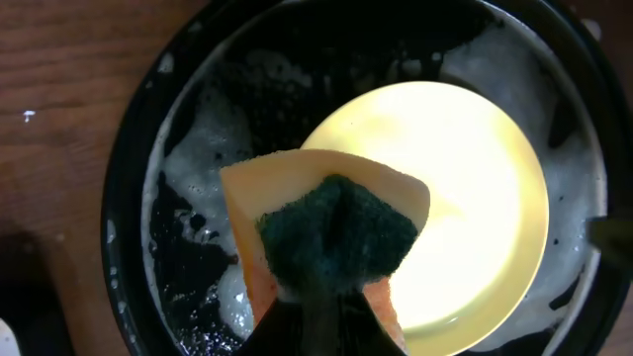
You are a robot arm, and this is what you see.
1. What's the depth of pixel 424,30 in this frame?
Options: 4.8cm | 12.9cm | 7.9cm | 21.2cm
21.2cm
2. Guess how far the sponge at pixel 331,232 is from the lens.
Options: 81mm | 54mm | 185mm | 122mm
81mm
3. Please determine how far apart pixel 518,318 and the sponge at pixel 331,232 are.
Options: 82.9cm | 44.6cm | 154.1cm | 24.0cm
24.0cm
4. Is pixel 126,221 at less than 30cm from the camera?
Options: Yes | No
Yes
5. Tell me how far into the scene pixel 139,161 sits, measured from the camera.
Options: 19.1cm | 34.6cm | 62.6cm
19.1cm
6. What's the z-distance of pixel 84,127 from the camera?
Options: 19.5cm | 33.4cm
19.5cm
